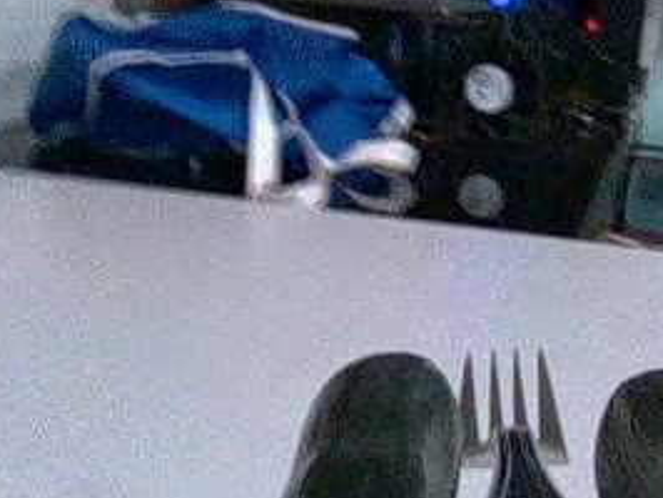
Input: Measure the spot at pixel (x=307, y=441) to the silver fork at pixel (x=504, y=491), straight line. Use a full sentence.
Output: Going straight from the spot at pixel (x=307, y=441) to the silver fork at pixel (x=504, y=491) covers 2.7 cm.
Input: Could you estimate how far the silver fork at pixel (x=504, y=491) is from the camera? Use a full sentence.
Output: The silver fork at pixel (x=504, y=491) sits 10.3 cm from the camera.
Input: what's the real distance the spot at pixel (x=297, y=190) to the spot at pixel (x=422, y=6)
Use a full sentence.
Output: A straight line from the spot at pixel (x=297, y=190) to the spot at pixel (x=422, y=6) would be 33.7 cm long.
Input: Which one's further back, the spot at pixel (x=163, y=180) or the spot at pixel (x=307, y=441)? Use a full sentence.
Output: Of the two, the spot at pixel (x=163, y=180) and the spot at pixel (x=307, y=441), the farther is the spot at pixel (x=163, y=180).
Input: Guess how far the spot at pixel (x=385, y=484) is from the lens. Use a full sentence.
Output: The spot at pixel (x=385, y=484) lies at roughly 7.4 cm from the camera.
